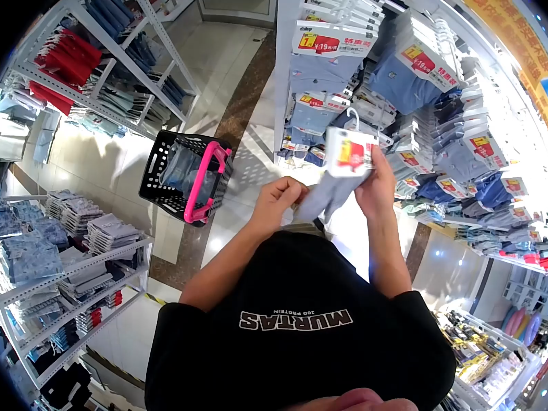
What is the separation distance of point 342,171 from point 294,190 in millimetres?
80

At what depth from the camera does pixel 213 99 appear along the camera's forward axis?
153.0cm

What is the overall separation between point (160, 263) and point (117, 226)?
581 mm

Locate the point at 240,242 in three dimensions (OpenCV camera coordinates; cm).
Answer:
(-5.9, 6.4, 36.1)

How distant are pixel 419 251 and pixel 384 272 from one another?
1927mm

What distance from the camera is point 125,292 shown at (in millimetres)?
1369

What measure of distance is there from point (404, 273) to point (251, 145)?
4.655 ft

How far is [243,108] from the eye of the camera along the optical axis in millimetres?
1569

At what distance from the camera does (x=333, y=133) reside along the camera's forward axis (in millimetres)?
259

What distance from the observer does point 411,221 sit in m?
1.671

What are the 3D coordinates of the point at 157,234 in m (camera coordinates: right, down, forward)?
(-0.995, 0.230, 1.581)

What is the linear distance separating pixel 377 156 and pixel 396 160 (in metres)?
0.300

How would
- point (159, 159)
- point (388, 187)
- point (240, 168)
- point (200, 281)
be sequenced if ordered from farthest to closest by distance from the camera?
point (240, 168) → point (159, 159) → point (200, 281) → point (388, 187)

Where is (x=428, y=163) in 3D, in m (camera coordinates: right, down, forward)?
(0.429, -0.126, 0.466)

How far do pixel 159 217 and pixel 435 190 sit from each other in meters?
1.836

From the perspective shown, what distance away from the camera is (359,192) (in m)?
0.361

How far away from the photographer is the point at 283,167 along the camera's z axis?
4.928 feet

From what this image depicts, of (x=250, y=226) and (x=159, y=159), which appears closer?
(x=250, y=226)

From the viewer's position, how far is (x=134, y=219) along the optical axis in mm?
1580

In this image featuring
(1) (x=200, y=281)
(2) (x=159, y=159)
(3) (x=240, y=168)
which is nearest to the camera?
(1) (x=200, y=281)

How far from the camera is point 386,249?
1.149 feet

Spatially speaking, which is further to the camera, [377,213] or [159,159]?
[159,159]
